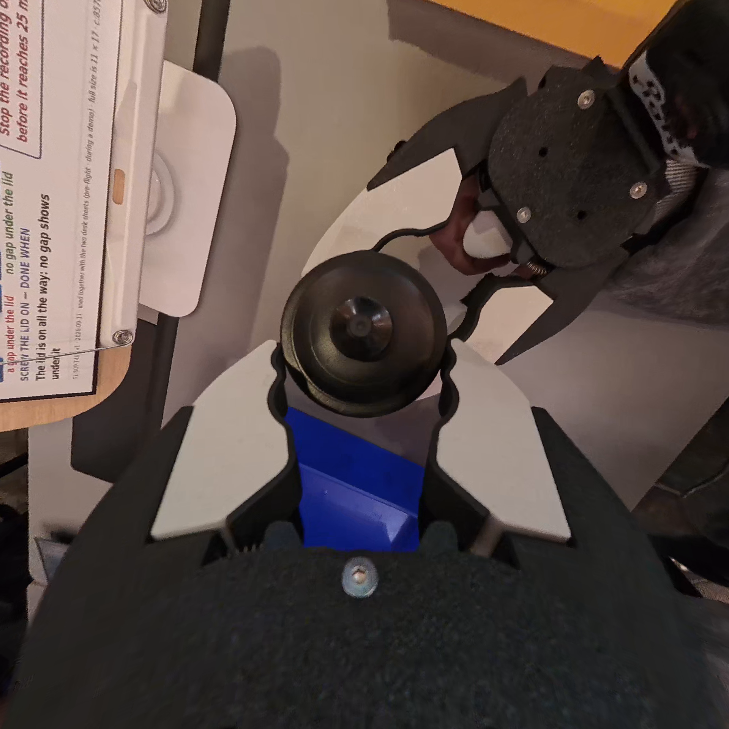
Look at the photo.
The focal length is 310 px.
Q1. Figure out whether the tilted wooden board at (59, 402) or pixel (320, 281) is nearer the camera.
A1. pixel (320, 281)

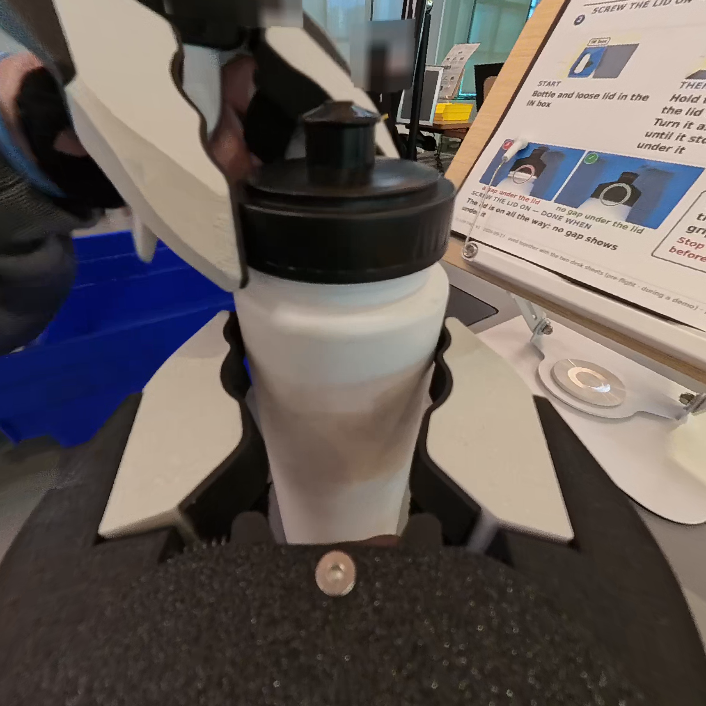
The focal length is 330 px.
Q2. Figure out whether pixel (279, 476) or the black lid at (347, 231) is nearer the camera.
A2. the black lid at (347, 231)

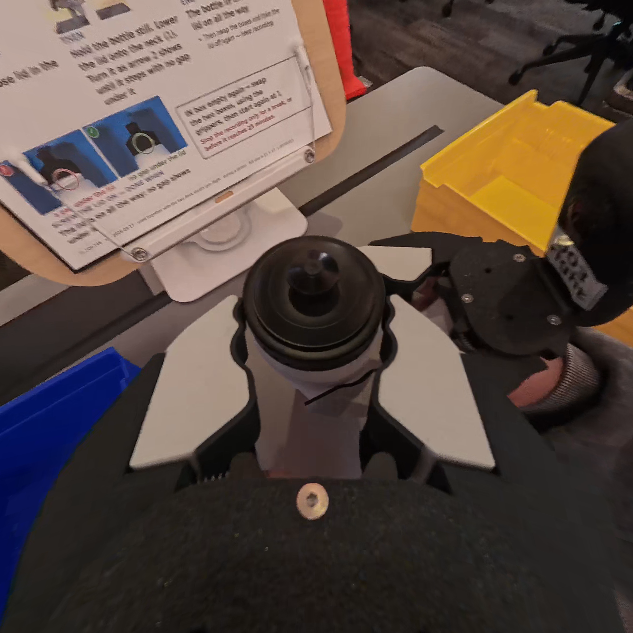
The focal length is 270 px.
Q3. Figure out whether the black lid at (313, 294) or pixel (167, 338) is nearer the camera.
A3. the black lid at (313, 294)

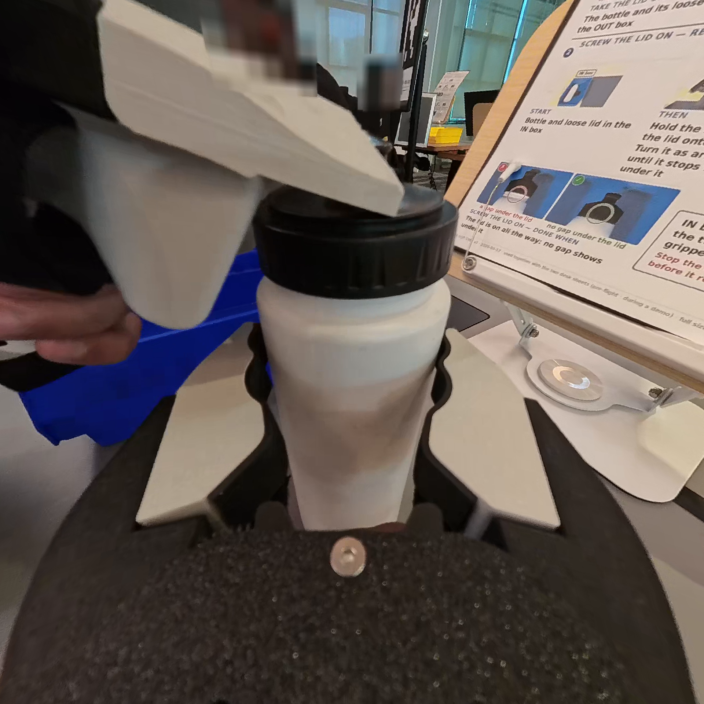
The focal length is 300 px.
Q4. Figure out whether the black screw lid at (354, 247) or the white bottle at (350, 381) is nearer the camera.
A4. the black screw lid

